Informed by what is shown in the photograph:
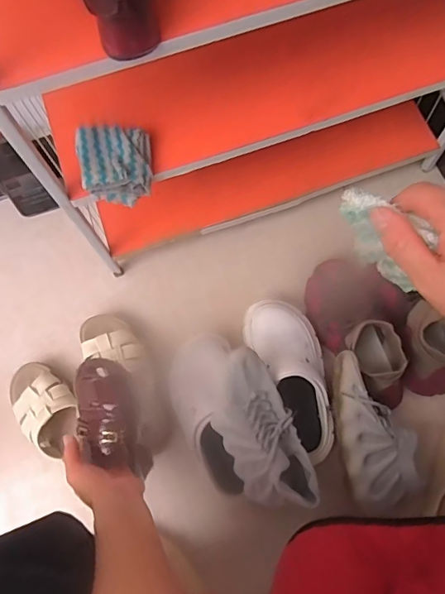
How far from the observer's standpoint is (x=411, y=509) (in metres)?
0.71

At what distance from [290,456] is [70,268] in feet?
1.65

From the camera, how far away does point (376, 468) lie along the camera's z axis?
2.162 feet

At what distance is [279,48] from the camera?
0.61m

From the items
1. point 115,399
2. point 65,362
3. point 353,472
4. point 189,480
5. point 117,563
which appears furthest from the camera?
point 65,362

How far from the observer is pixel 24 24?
437 mm

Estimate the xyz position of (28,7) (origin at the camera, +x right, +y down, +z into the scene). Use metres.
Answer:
(-0.182, -0.272, 0.438)

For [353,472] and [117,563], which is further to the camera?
[353,472]

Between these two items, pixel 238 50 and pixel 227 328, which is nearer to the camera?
pixel 238 50

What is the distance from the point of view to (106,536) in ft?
1.42

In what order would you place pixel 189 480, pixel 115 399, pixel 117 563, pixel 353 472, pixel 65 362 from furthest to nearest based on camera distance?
pixel 65 362
pixel 189 480
pixel 353 472
pixel 115 399
pixel 117 563

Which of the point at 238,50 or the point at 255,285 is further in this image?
the point at 255,285

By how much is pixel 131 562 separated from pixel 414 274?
1.049 feet

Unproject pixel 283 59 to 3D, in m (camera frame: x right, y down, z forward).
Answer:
(0.080, -0.314, 0.617)

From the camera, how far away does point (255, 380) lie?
64.0 cm

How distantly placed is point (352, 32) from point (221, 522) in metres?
0.72

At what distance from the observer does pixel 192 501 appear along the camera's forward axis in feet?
2.36

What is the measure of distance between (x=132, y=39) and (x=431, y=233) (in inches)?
11.69

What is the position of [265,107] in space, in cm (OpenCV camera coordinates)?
(6.0, -26.0, 64.5)

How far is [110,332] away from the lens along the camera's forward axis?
30.22 inches

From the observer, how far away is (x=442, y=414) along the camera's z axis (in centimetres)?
76.2

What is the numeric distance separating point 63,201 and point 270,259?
1.271ft

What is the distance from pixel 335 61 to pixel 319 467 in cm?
58.6
